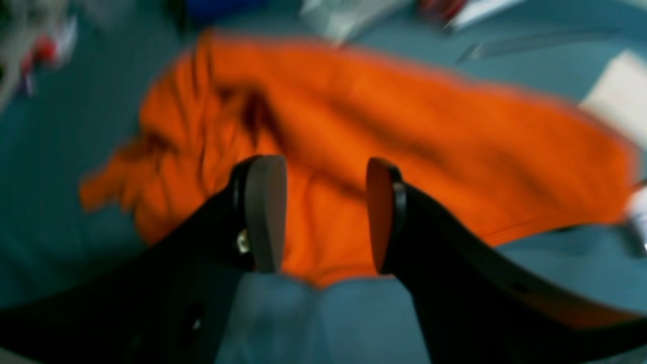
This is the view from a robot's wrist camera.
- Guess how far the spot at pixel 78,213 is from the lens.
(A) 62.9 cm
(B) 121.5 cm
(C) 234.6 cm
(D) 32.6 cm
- D
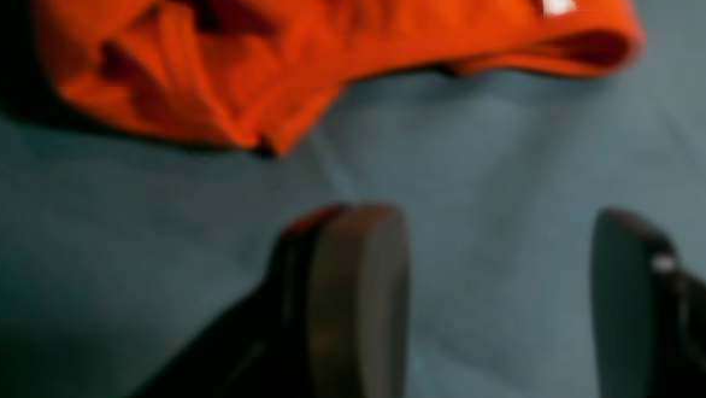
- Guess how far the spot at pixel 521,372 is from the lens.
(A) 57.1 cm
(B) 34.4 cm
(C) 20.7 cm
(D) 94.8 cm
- C
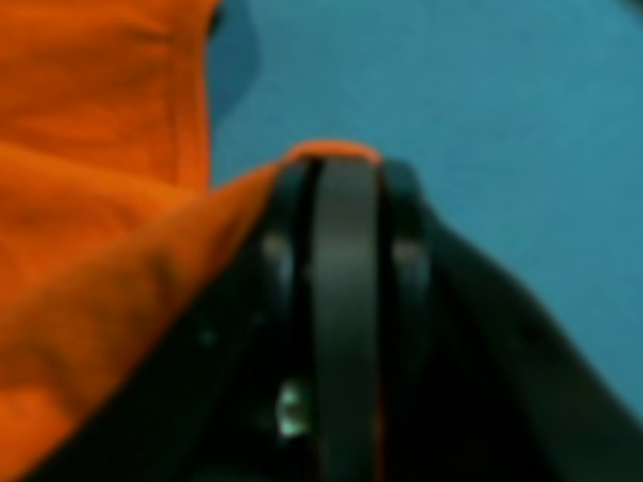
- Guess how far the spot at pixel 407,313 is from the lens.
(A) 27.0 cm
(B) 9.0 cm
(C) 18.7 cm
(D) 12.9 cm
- B
